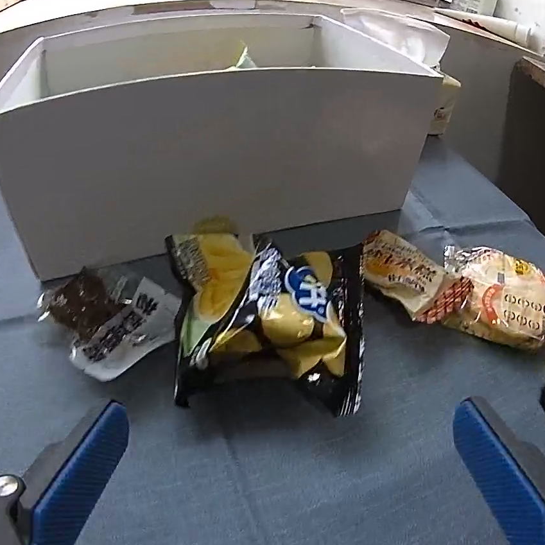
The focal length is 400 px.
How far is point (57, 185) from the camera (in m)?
0.181
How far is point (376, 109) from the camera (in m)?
0.232
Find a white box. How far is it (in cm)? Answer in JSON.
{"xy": [121, 135], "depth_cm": 17.9}
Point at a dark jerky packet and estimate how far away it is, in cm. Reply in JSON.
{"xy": [292, 321], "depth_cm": 17.8}
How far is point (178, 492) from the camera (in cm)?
15.6
